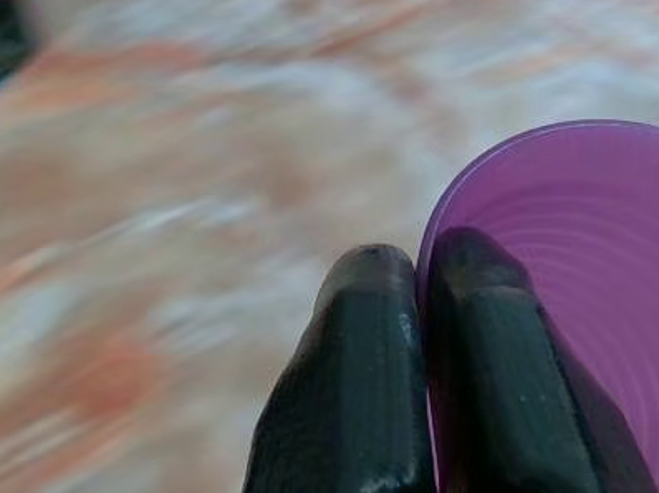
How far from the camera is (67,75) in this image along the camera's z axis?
458 mm

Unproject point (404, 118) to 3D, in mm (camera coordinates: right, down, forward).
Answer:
(48, -80, 417)

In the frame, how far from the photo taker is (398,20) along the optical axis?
0.534m

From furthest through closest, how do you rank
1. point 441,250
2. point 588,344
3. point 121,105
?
1. point 121,105
2. point 588,344
3. point 441,250

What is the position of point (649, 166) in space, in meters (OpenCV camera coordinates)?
(0.060, -0.015, 0.121)

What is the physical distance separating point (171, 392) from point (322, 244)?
10.3cm

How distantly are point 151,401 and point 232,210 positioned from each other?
4.63 inches

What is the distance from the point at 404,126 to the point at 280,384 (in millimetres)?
353

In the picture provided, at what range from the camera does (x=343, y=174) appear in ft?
1.219

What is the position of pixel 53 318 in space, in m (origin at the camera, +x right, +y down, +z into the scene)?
(-0.116, 0.030, 0.290)

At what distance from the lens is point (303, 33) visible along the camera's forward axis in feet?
1.677

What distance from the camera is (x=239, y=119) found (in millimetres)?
414

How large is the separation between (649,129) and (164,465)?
19.3cm

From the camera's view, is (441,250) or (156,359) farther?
(156,359)

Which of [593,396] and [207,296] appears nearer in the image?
[593,396]

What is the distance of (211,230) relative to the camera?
33.4 cm

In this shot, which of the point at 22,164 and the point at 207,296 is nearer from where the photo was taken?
the point at 207,296

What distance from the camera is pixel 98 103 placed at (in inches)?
16.90

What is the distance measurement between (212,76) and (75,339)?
234 millimetres

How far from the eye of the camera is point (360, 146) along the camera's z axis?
1.286ft

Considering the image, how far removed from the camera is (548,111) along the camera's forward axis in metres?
0.427

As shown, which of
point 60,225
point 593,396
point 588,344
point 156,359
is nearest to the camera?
point 593,396

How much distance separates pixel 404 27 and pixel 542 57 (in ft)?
0.363
